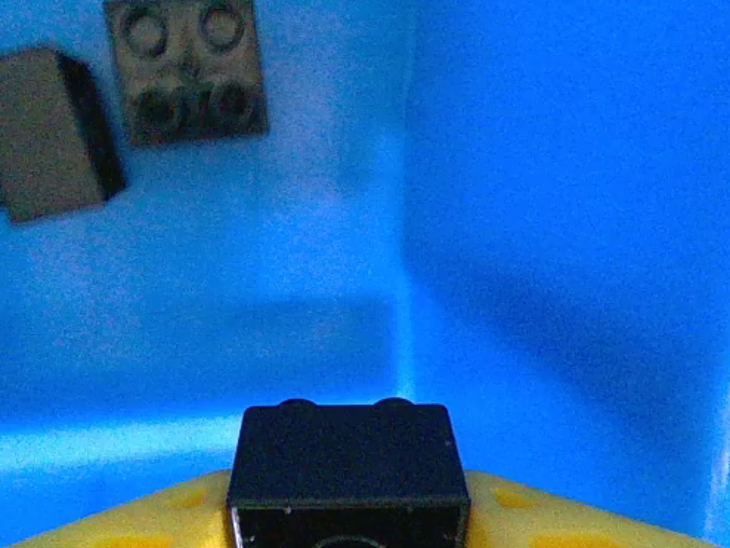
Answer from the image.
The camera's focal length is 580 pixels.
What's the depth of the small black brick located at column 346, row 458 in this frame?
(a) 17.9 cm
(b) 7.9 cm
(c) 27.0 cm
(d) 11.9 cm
b
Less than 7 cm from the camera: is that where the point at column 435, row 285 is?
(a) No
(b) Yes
a
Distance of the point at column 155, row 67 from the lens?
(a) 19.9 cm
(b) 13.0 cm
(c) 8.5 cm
b
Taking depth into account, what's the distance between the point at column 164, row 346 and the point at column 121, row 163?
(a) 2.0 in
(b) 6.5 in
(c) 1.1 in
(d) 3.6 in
a
